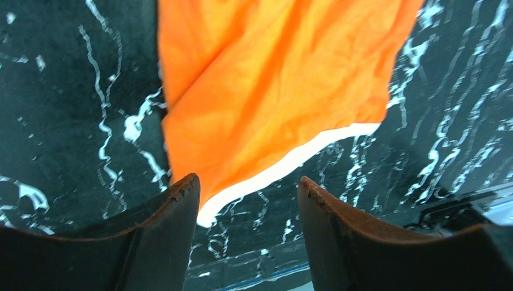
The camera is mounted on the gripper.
How much space is there between your fingertips and the white-trimmed hem (cm)?
13.1
For this frame, decide whether the end effector is aligned with the garment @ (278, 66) to within 1.8 cm. Yes or no?
no
In gripper-forward terms, how far away is the garment from the tips (cm)?
7.8
